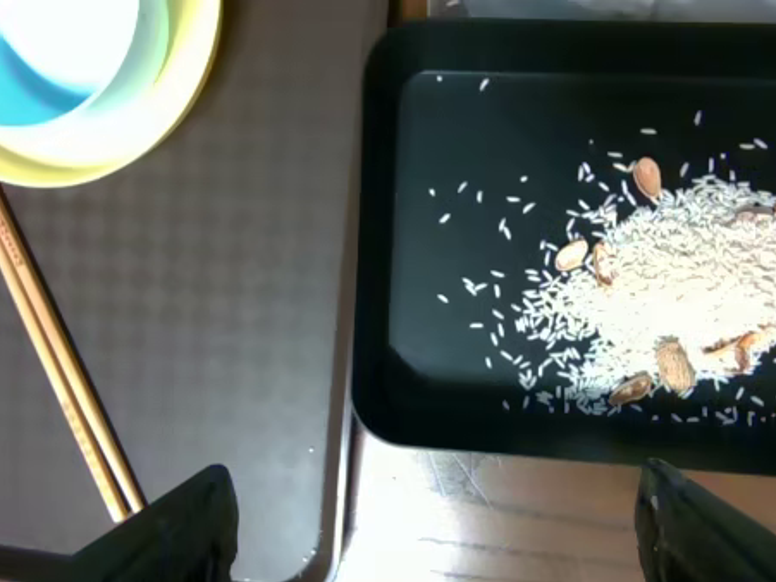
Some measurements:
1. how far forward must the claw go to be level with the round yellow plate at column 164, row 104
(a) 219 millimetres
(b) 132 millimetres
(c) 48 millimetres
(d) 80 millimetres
a
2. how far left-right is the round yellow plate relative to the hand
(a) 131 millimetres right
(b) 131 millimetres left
b
